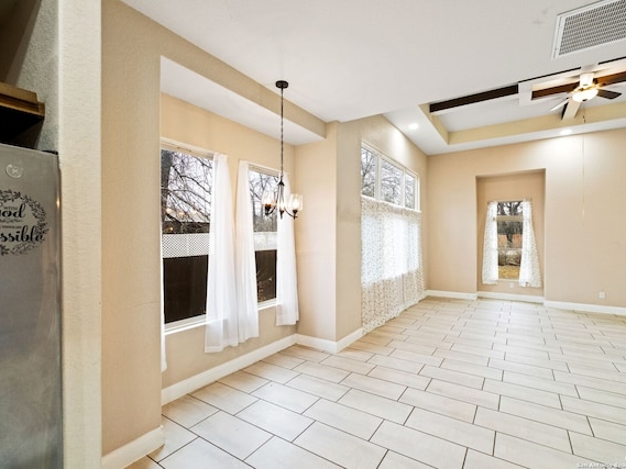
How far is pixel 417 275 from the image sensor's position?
6444 millimetres

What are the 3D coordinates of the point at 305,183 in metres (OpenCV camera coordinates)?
(-0.10, -0.68, 4.03)

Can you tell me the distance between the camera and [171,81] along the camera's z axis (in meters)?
2.47

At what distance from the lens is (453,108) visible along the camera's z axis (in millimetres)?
4717

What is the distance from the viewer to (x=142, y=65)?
2.07 meters

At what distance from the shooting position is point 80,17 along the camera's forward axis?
47.6 inches

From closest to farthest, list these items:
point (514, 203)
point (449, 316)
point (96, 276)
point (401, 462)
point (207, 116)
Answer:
point (96, 276) < point (401, 462) < point (207, 116) < point (449, 316) < point (514, 203)

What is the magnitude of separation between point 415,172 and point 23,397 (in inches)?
260

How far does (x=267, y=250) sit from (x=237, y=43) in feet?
7.35

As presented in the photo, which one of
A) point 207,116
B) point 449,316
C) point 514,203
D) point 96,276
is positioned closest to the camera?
point 96,276

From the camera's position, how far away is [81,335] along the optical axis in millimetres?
1179

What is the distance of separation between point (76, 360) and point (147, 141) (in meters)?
1.50

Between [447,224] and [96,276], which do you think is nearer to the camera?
[96,276]

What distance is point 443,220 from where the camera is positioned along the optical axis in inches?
283

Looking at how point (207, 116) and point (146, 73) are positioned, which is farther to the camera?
point (207, 116)

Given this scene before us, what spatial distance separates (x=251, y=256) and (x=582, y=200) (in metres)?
6.47

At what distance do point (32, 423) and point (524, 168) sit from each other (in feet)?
25.5

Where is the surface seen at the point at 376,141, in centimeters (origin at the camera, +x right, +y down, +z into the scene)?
(104, -151, 483)

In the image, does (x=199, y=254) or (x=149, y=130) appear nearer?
(x=149, y=130)

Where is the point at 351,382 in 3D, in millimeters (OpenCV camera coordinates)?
(391, 1489, 2998)

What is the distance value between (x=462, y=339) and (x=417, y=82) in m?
3.42

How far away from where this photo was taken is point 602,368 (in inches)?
127

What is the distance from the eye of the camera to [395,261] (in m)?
5.38
